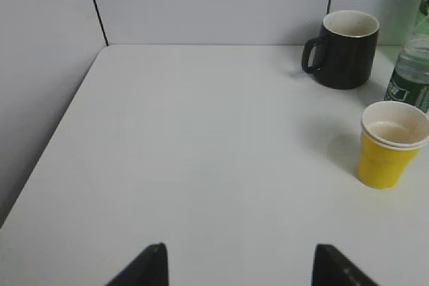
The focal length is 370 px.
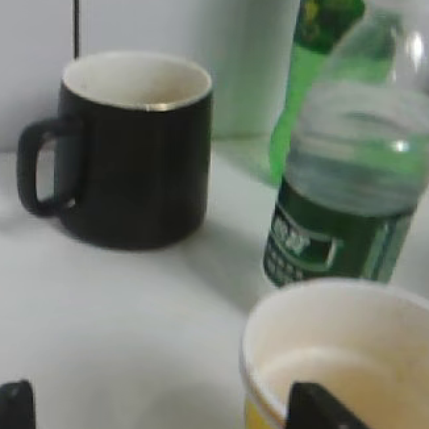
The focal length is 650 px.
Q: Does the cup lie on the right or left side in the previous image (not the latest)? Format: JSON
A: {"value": "right"}
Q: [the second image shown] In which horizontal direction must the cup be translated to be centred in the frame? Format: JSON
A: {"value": "right"}
